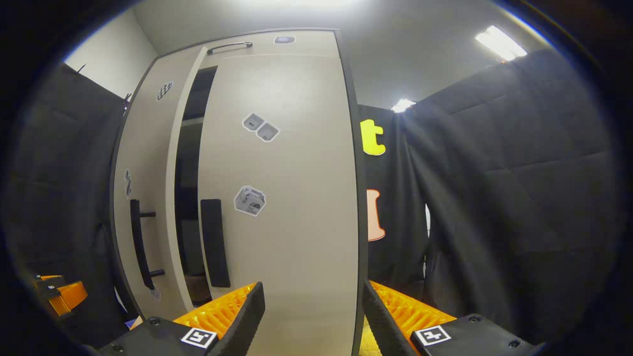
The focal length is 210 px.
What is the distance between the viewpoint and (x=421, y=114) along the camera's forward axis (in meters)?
1.083

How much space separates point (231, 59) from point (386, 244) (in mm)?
1118

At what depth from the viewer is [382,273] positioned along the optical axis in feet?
3.129

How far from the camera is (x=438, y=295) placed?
0.727m

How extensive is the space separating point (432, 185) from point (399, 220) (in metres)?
0.293

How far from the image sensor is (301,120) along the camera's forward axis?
30.3cm

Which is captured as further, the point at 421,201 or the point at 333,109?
the point at 421,201

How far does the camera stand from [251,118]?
11.28 inches

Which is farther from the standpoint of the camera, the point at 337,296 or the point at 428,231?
the point at 428,231

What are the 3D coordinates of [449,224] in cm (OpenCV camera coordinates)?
(64.9, 23.4, 80.2)

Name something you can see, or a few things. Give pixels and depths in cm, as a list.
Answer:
- pale grey shoe cabinet (286, 222): 26.8 cm

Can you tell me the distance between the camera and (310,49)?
35.2 centimetres

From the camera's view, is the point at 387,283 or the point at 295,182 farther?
the point at 387,283

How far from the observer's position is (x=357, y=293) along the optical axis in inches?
10.78

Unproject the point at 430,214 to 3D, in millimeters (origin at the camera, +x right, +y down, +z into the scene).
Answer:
(626, 208, 963)

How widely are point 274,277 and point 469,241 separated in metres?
0.867

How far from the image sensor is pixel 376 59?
4.151 feet

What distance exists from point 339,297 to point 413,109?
130.3 centimetres
